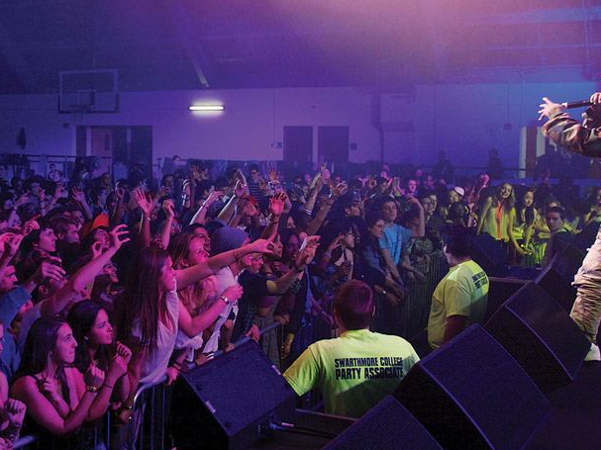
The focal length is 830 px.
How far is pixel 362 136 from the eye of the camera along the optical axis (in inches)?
842

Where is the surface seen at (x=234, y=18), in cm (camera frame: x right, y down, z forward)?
(-168, -519, 2074)

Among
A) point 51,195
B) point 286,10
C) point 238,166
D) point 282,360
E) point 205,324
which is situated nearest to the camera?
point 205,324

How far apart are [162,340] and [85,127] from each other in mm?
21020

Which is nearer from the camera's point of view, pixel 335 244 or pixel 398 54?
pixel 335 244

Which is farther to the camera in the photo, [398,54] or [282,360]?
[398,54]

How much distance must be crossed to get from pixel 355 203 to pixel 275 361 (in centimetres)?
356

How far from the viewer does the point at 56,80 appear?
23651mm

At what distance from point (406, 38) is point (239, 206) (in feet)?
42.6

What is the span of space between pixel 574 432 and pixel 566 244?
383 centimetres

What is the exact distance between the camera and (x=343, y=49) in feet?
67.3

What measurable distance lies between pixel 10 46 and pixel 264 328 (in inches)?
800

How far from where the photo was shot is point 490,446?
316 cm

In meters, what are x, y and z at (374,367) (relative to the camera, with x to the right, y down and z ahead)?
(0.32, 0.62, 3.60)

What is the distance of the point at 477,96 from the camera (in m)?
20.5

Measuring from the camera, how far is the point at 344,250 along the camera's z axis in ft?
22.9

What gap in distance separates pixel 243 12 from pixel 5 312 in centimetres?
1693

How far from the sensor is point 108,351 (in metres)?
3.82

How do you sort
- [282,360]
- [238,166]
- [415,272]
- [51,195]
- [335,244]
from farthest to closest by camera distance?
[238,166] → [51,195] → [415,272] → [335,244] → [282,360]

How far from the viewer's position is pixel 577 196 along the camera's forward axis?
48.7 ft

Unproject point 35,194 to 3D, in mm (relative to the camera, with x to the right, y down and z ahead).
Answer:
(-3664, -424, 11183)

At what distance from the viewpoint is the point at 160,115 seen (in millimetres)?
23370

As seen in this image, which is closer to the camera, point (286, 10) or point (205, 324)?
point (205, 324)
